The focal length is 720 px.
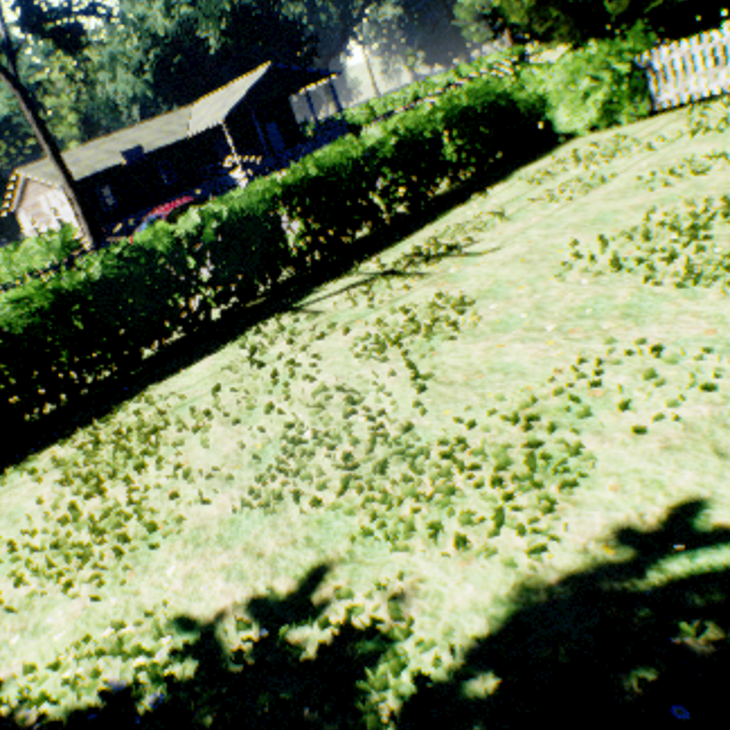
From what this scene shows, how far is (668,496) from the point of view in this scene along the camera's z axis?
4.88 m

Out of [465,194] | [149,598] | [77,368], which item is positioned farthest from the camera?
[465,194]

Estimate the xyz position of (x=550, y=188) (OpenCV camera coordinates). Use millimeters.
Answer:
(3329, -3304, 14148)

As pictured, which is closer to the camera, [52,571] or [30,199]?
[52,571]

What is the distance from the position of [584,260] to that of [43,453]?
301 inches

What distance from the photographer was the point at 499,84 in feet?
60.3

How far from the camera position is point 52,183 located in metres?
42.2

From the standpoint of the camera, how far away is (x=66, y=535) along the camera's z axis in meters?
6.86

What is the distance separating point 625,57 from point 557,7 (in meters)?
5.58

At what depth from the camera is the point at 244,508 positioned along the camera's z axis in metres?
6.37

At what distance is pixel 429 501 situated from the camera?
5588mm

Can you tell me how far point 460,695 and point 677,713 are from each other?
97 cm

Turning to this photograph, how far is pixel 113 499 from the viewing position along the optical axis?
7370mm

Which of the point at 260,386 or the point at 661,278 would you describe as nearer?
the point at 661,278

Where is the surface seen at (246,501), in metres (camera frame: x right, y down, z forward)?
(-1.08, 1.21, 6.34)

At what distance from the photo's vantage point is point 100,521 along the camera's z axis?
6.94 meters

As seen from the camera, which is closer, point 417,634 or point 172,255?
point 417,634

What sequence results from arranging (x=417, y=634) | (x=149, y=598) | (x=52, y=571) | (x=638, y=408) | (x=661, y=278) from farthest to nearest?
(x=661, y=278) → (x=52, y=571) → (x=638, y=408) → (x=149, y=598) → (x=417, y=634)

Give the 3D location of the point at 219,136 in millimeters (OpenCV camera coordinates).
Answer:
(-10687, -16608, 50857)

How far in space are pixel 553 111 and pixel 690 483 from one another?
49.0 feet

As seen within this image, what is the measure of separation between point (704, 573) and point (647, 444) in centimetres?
137

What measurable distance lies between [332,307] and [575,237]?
364cm

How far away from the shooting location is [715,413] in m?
5.58
